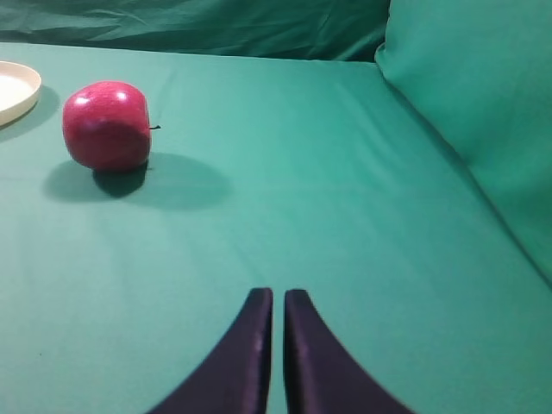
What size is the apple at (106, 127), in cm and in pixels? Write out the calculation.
Real span ≈ 7.7 cm
Edges: (106, 81), (106, 171)
Apparent span = 171 - 81 = 90 px
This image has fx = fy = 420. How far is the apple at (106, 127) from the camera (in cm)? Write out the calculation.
Distance = focal length · real span / apparent span = 420 · 7.7 / 90 = 35.9 cm
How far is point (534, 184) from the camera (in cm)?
32.2
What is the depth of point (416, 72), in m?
0.516
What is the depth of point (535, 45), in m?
0.310
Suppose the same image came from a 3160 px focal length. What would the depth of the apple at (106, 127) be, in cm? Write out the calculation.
Distance = focal length · real span / apparent span = 3160 · 7.7 / 90 = 270.4 cm
